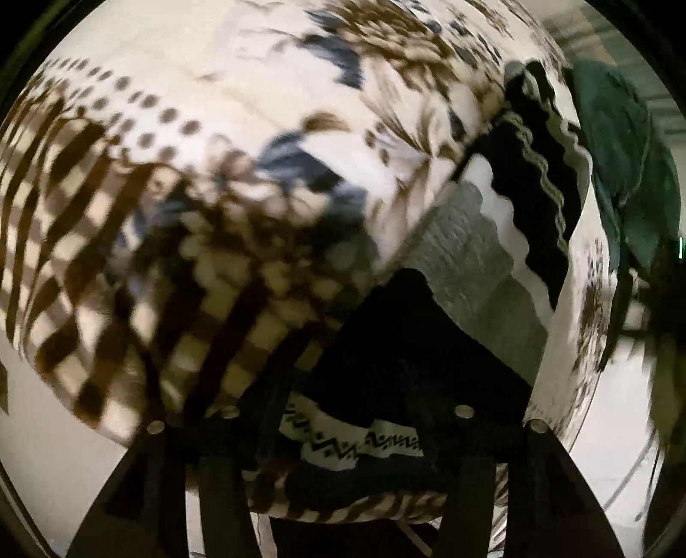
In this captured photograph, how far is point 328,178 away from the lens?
0.168 meters

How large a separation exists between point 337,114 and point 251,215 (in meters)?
0.100

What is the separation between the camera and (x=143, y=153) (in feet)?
0.395

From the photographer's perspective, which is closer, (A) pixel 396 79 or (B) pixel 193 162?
(B) pixel 193 162

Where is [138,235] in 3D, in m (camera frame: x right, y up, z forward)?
(-0.130, 0.034, 0.125)

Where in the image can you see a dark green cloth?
(618, 172)

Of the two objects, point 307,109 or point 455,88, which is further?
point 455,88

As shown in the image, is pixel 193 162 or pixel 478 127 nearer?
pixel 193 162

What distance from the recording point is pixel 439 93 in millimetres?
194

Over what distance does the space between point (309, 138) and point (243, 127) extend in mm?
47

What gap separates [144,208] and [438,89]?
0.899ft

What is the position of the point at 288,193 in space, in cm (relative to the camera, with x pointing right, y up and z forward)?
(-3.7, 6.2, 15.9)

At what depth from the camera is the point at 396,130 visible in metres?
0.182

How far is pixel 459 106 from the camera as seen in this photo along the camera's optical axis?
8.08 inches

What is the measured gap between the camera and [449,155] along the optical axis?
7.90 inches

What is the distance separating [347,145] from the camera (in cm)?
17.0

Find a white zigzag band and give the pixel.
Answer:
(365, 442)

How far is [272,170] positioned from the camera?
0.507ft

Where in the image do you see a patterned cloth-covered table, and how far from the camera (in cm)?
[215,107], 13.4 cm
